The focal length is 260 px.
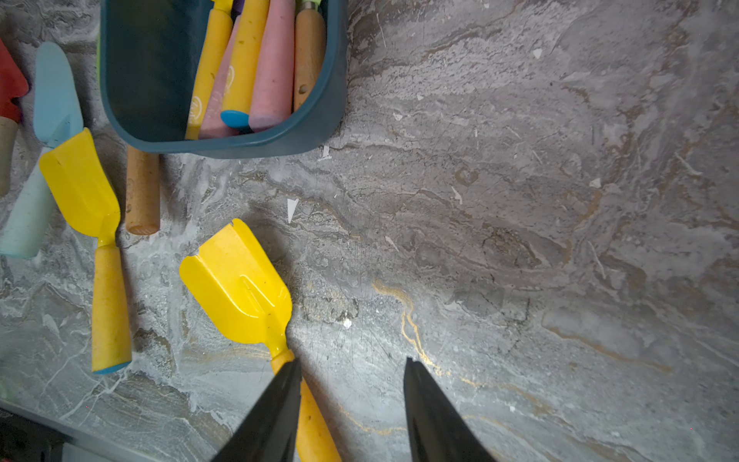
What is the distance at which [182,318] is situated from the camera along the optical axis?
234 mm

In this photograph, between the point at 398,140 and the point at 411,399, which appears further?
the point at 398,140

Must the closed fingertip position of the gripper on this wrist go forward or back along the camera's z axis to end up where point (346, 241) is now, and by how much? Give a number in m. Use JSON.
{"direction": "forward", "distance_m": 0.103}

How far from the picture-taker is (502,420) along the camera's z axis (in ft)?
0.558

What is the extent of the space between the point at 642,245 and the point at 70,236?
483 mm

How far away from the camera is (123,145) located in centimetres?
25.5

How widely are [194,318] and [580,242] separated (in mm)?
301

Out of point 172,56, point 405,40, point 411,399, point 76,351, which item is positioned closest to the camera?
point 411,399

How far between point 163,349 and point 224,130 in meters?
0.197

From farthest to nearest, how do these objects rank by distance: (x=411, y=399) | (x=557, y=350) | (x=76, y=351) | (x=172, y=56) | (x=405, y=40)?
(x=76, y=351) → (x=172, y=56) → (x=405, y=40) → (x=557, y=350) → (x=411, y=399)

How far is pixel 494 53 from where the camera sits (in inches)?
6.91

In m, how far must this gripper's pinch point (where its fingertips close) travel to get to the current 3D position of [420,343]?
0.103

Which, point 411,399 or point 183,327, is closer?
point 411,399

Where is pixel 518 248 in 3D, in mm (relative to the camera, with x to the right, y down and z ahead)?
(108, 13, 170)

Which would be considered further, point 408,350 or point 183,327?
point 183,327

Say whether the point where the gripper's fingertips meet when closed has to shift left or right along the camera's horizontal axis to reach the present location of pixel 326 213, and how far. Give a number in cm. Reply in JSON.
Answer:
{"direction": "left", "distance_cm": 2.3}

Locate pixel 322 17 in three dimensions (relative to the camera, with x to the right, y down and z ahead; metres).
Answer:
(-0.023, -0.142, 0.187)

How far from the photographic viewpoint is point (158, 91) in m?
0.201

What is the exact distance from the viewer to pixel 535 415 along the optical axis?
0.543ft

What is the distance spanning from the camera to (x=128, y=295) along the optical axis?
249 mm

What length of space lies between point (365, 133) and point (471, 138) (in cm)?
7.5

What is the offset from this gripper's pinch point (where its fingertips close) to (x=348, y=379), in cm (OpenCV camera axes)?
(-0.5, 5.6, 10.1)

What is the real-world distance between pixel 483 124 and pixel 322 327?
18.1 cm

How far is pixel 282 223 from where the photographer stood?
8.36 inches

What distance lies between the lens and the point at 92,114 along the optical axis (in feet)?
0.869

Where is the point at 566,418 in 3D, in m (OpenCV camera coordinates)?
(0.133, 0.111, 0.161)

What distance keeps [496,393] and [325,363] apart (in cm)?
12.1
